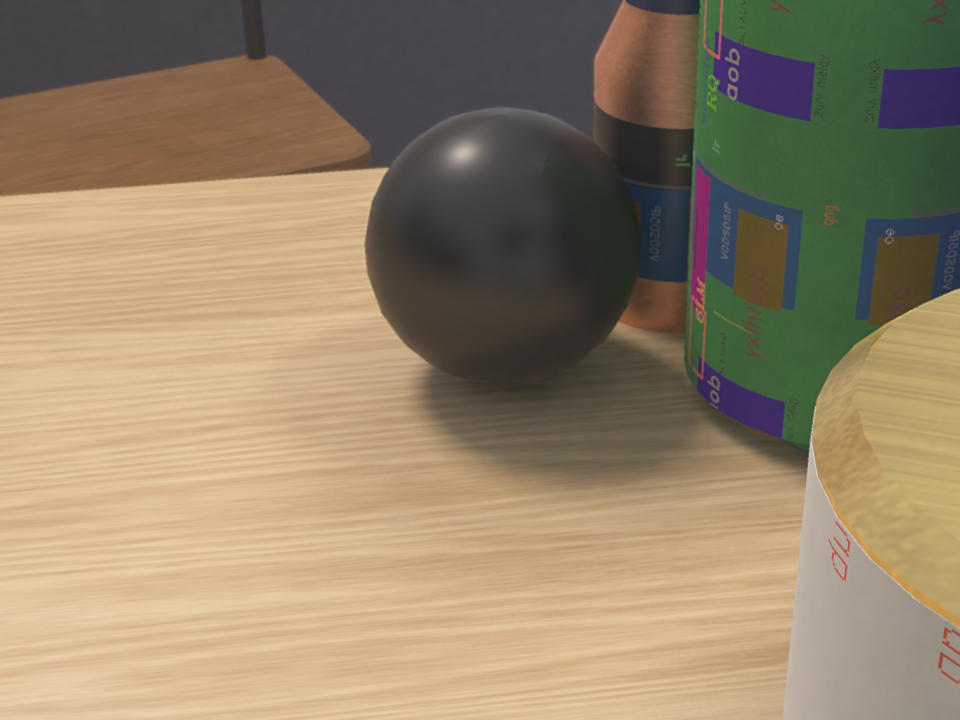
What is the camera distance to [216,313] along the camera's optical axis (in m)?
0.395

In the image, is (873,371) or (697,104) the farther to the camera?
(697,104)

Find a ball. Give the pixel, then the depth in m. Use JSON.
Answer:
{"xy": [503, 246], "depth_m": 0.317}

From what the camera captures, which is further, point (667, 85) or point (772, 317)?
point (667, 85)

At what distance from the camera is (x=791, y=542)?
30.2 cm

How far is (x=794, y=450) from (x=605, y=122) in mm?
94

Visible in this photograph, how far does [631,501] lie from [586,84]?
2.984 meters

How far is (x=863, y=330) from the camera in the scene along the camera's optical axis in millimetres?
304

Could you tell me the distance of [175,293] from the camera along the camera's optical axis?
40.6 centimetres

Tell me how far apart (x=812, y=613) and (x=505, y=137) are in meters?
0.194

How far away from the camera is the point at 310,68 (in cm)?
337.4

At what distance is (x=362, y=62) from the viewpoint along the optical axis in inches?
133.77

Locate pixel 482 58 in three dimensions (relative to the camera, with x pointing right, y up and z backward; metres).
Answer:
(0.006, 0.705, -3.393)

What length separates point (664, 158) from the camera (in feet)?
1.158

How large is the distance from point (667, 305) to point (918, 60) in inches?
4.49

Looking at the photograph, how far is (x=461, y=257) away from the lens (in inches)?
12.52

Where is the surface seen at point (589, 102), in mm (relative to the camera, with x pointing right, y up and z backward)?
(236, 555, -3128)

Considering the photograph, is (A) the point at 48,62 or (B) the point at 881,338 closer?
(B) the point at 881,338
